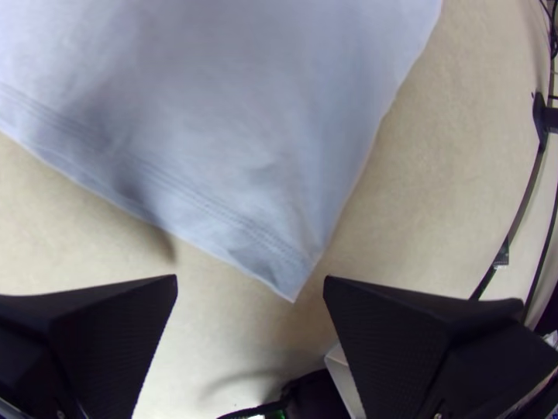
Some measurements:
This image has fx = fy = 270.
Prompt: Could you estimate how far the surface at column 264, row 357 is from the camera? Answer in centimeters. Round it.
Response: 14

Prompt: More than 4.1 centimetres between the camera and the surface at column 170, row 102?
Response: Yes

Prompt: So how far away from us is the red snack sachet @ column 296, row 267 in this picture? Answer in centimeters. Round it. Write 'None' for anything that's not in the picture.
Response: None

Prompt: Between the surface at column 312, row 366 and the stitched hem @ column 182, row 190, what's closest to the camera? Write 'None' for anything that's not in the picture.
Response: stitched hem @ column 182, row 190

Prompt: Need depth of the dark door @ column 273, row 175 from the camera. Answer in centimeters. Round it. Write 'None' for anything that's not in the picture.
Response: None

